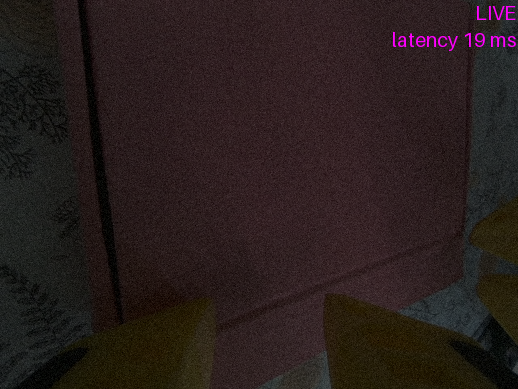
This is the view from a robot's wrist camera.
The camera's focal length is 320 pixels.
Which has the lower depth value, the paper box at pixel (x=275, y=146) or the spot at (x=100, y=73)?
the spot at (x=100, y=73)
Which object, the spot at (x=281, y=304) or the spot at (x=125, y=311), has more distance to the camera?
the spot at (x=281, y=304)
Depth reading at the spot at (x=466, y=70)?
18.1cm
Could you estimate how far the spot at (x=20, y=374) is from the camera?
9.8cm
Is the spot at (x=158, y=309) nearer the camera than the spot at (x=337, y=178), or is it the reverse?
the spot at (x=158, y=309)
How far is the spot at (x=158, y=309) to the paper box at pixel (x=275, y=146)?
6.5cm
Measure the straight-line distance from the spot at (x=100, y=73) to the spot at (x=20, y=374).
9.5cm
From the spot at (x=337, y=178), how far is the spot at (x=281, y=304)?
5.5cm
